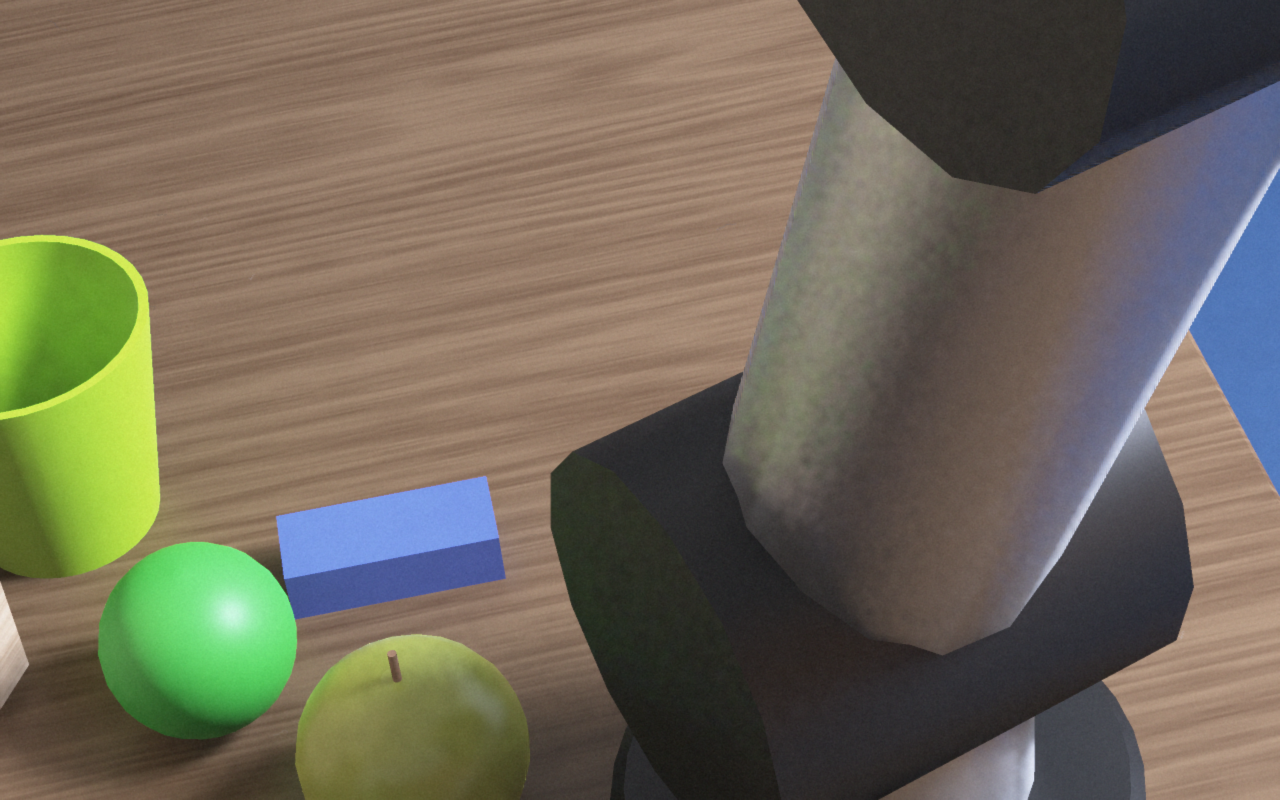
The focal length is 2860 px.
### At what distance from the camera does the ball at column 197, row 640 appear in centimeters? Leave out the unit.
79.8

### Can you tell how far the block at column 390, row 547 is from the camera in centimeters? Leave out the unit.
86.2

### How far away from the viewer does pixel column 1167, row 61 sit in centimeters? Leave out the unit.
39.6

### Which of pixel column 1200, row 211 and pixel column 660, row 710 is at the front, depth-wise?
pixel column 1200, row 211

